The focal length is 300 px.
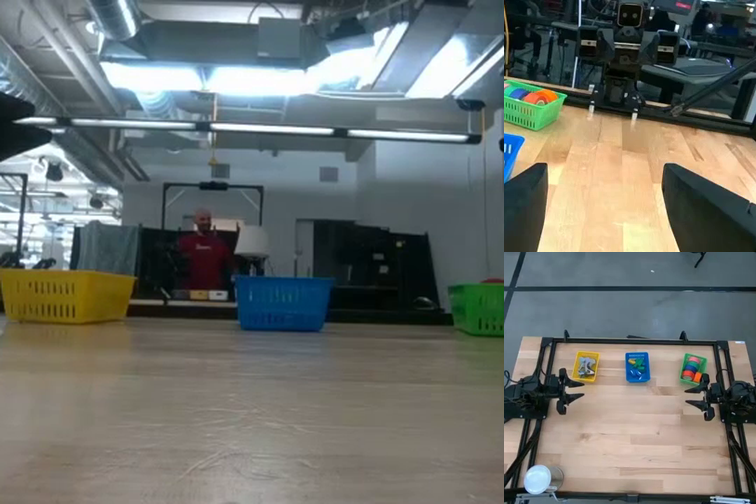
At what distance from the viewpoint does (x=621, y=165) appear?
1.678 ft

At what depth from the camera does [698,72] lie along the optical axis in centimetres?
113.1

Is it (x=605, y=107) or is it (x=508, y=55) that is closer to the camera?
(x=605, y=107)

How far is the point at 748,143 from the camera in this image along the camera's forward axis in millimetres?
753

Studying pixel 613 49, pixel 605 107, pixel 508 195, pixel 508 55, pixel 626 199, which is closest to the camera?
pixel 508 195

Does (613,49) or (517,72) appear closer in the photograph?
(613,49)

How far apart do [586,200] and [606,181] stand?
0.061 meters

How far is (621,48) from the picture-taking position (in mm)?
568

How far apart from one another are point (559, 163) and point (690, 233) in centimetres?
40.3

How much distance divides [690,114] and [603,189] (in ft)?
1.414

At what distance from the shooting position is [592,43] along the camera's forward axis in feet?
1.889

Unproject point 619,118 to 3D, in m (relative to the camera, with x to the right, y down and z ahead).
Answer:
(-0.028, -0.018, 0.735)

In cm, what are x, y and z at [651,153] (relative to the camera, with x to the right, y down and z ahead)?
(3.7, 5.2, 58.3)

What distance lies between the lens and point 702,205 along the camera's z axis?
8.2cm

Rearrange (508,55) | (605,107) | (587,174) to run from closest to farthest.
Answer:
1. (587,174)
2. (605,107)
3. (508,55)

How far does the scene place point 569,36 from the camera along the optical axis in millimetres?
1370

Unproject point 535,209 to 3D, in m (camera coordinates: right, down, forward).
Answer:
(-0.027, 0.024, 0.082)

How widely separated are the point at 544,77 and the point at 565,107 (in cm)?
304.9

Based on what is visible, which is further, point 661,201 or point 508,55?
point 508,55

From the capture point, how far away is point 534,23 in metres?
3.347

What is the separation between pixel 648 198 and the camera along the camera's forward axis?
440mm

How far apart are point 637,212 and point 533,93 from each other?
31.8 centimetres

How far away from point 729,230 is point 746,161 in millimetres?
615
